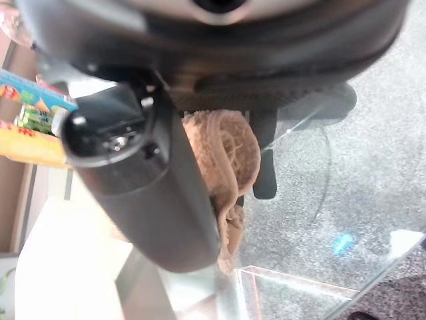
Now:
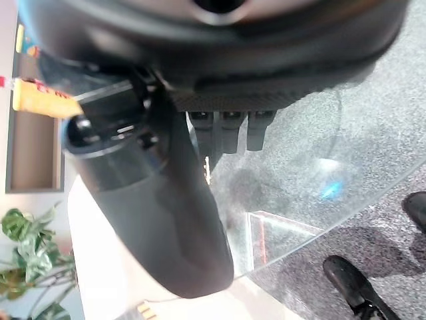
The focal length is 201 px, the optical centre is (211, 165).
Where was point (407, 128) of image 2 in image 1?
[400, 157]
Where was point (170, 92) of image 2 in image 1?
on the gripper
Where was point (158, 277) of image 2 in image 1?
on the gripper
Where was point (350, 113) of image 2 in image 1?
[339, 146]
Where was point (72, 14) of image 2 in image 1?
on the gripper
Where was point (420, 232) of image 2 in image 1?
out of view
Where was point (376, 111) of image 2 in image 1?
[365, 142]
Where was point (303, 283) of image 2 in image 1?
out of view
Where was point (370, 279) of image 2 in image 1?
out of view
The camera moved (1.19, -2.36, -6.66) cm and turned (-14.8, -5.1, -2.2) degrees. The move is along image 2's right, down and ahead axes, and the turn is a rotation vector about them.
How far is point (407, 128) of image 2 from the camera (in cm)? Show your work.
Same point in image 1: (400, 157)
Lens distortion: small
Corrected for the turn = (400, 157) rotated by (14.8, 5.1, 2.2) degrees = (448, 109)
Parallax in x = 448 − 407 = 41 px
Pixels from centre = 448 − 211 = 237 px
Depth = (focal length × move right − pixels from centre × move ahead) / parallax = (201 × 1.19 − 237 × (-6.66)) / 41 = (239.19 − (-1578.42)) / 41 = 1817.61 / 41 = 44.3 cm
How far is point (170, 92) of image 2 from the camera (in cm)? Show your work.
Same point in image 1: it moves with the camera, so can't triangulate
Depth by eye ≈ 6.4 cm
